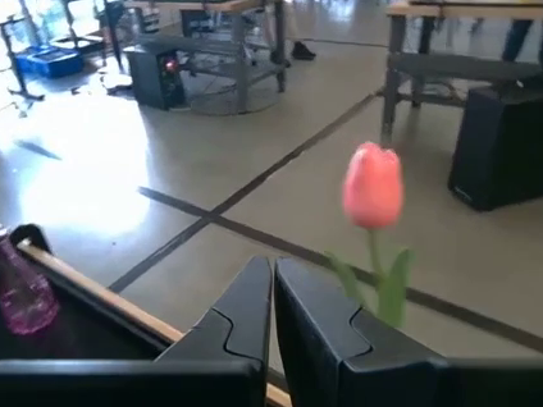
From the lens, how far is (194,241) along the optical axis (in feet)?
6.655

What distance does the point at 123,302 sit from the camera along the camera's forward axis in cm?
56.5

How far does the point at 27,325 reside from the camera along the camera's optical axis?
0.529 meters

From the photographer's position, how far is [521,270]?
1778 mm

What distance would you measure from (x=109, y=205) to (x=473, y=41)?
263.8cm

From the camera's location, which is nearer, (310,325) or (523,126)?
(310,325)

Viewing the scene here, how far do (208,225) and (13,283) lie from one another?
1.616 metres

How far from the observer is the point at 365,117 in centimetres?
317.9

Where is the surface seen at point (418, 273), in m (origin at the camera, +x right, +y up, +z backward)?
(0.611, -0.293, -1.792)

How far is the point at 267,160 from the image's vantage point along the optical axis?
268.8 centimetres

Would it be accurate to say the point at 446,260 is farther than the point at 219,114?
No

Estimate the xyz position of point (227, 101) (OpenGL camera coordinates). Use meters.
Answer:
(-0.385, 0.874, -3.560)

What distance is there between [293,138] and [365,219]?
2.750 m

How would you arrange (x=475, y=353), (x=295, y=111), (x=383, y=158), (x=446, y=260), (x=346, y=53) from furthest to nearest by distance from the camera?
(x=346, y=53), (x=295, y=111), (x=446, y=260), (x=475, y=353), (x=383, y=158)

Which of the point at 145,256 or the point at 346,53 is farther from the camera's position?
the point at 346,53

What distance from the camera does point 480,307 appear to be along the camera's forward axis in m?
1.624

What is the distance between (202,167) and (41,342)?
2190mm

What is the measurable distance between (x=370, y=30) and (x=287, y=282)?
18.752ft

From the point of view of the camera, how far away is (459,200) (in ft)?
7.270

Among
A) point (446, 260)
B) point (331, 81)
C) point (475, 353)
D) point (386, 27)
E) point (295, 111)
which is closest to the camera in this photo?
point (475, 353)

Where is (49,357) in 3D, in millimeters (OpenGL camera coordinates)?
(-281, -195, -501)

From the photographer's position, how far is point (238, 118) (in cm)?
330.7

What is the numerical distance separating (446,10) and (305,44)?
2848 mm
